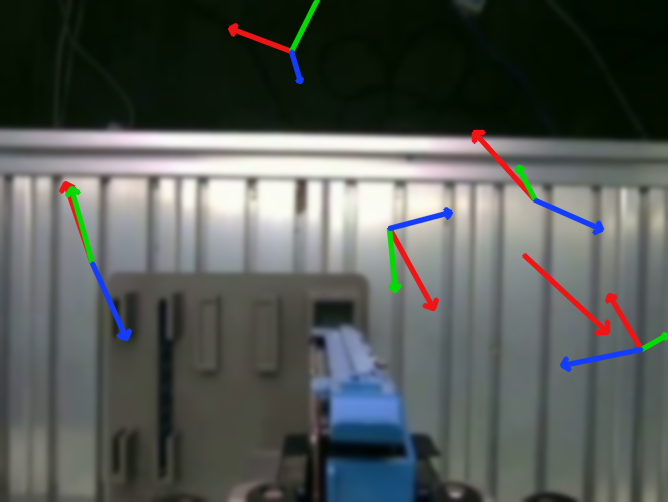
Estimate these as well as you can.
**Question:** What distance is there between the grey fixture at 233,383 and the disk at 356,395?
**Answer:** 28.9 cm

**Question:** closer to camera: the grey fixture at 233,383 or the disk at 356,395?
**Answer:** the disk

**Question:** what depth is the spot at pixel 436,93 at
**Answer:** 125.4 cm

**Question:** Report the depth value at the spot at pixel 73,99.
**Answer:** 125.2 cm

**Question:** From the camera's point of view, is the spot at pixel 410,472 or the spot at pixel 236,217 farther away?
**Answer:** the spot at pixel 236,217

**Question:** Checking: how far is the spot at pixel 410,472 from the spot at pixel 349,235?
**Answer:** 30.4 cm

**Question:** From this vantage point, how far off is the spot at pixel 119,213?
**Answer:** 41.4 cm

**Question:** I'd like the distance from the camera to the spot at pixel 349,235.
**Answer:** 42.0 cm

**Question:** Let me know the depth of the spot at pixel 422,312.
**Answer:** 41.9 cm

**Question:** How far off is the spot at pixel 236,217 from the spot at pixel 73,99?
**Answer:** 106.5 cm

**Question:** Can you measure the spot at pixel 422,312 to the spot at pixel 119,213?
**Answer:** 25.9 cm

